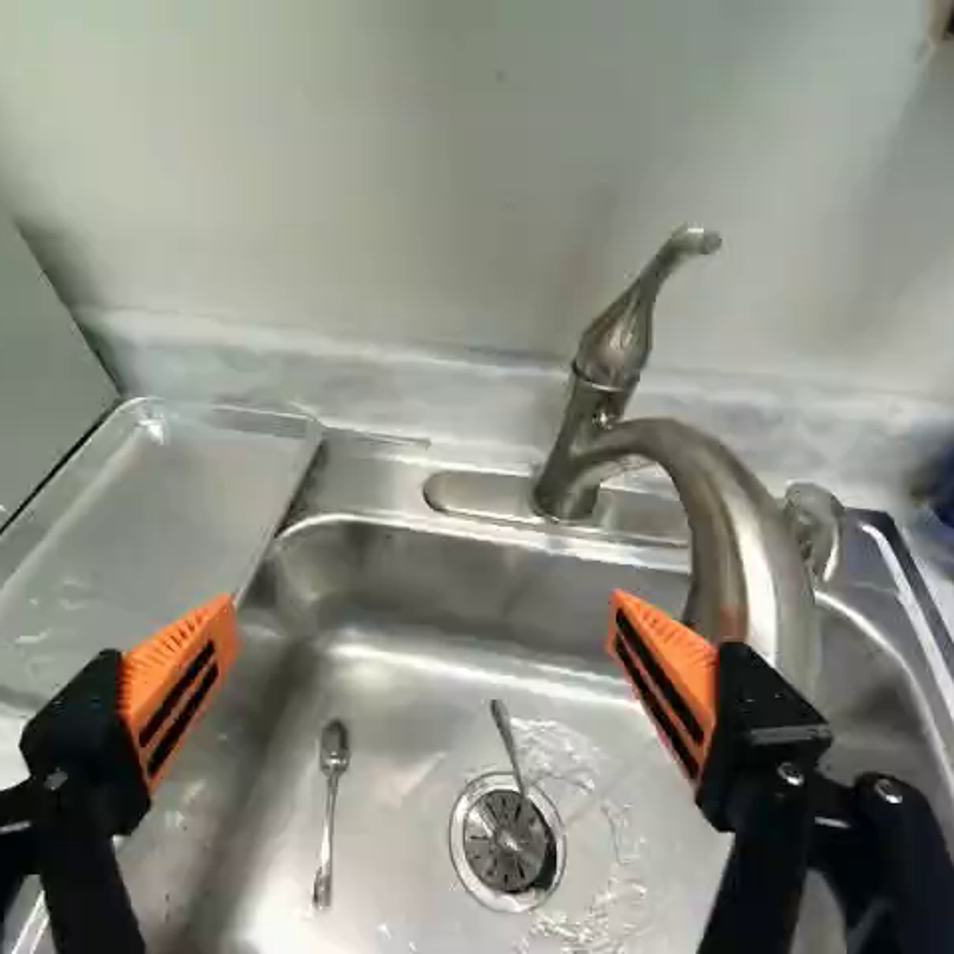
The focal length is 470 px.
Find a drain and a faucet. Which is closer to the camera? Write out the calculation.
Drain: pixel (505, 835), depth ≈ 47.3 cm
Faucet: pixel (752, 585), depth ≈ 18.8 cm
Compare the depths: 18.8 < 47.3
Closer: faucet
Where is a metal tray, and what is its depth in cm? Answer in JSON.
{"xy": [156, 517], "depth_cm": 45.2}
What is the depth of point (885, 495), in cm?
45.5
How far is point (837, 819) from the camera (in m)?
0.100
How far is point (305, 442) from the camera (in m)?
0.495
